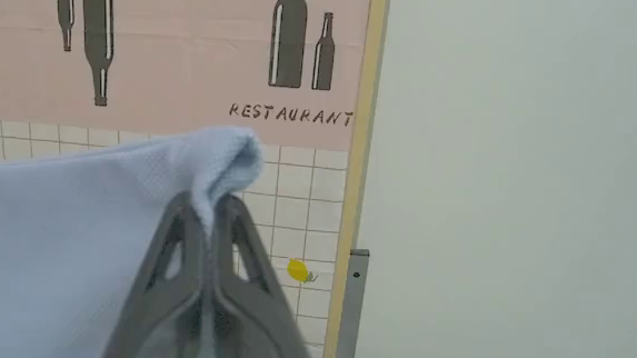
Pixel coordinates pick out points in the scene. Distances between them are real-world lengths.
Point column 606, row 196 and point column 516, row 171: distance? Round it.
They're about 15cm apart.
Checking: how far is point column 593, row 294 from my camera right now? Round it.
Roughly 108cm from the viewpoint.
what is distance between point column 418, row 318 and point column 593, row 294
Round it.
About 29cm, straight-line.
What is the true 3D distance from point column 527, row 354 to point column 628, row 90? Round it.
49cm
How far away does point column 527, row 354 sit from the point where this was shot? Round it.
I'd estimate 112cm.
Depth estimate for point column 636, row 196, please. Round it.
Roughly 101cm from the viewpoint.
